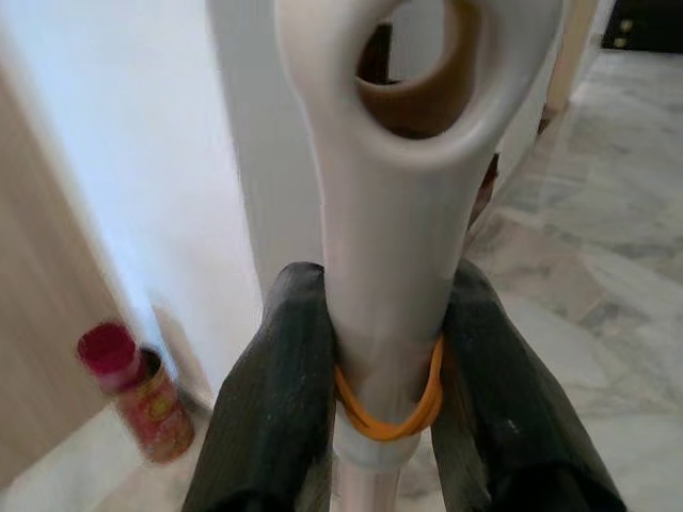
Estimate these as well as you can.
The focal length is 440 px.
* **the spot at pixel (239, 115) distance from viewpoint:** 39.2 centimetres
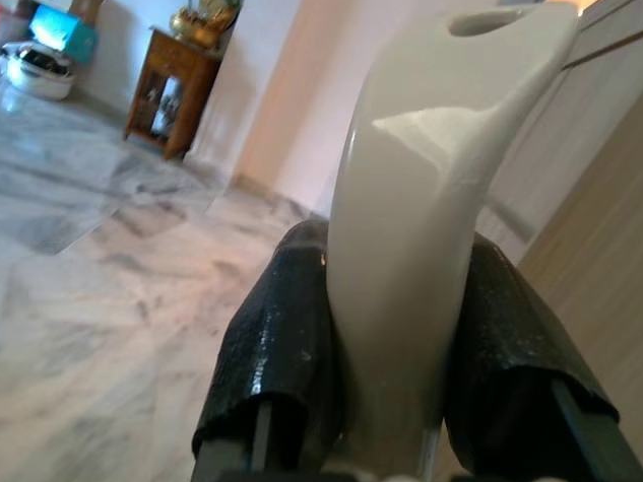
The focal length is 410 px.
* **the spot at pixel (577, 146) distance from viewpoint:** 78.1 centimetres
